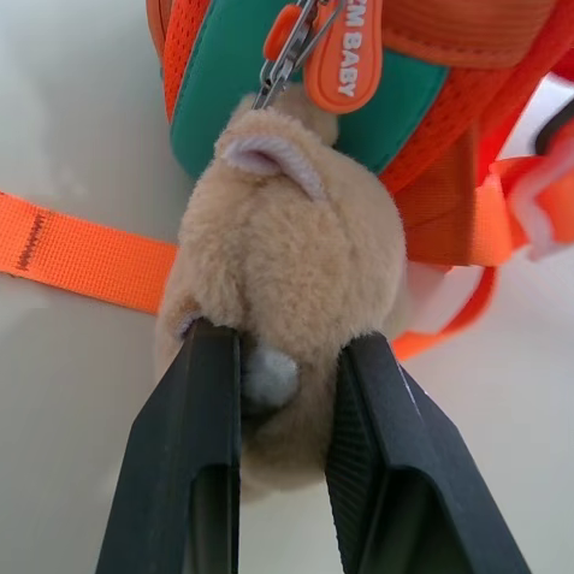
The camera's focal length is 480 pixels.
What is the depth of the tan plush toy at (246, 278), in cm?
8.1
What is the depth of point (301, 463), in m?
0.077
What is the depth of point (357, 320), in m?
0.076
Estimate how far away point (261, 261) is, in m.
0.077
